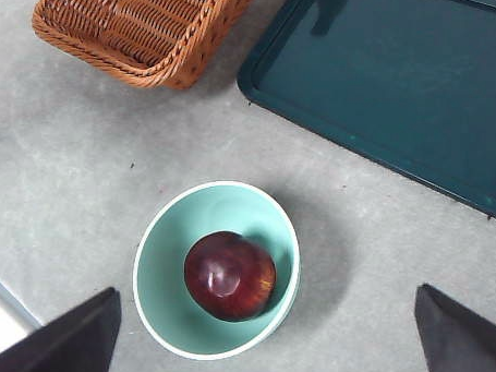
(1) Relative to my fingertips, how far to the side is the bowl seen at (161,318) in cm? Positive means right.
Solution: -7.6
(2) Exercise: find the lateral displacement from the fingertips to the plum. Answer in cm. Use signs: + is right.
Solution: -2.6
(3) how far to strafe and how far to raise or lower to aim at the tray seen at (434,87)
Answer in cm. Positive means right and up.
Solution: [+12.9, +0.3]
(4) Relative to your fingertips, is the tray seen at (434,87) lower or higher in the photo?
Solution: higher
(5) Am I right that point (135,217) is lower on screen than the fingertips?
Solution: no
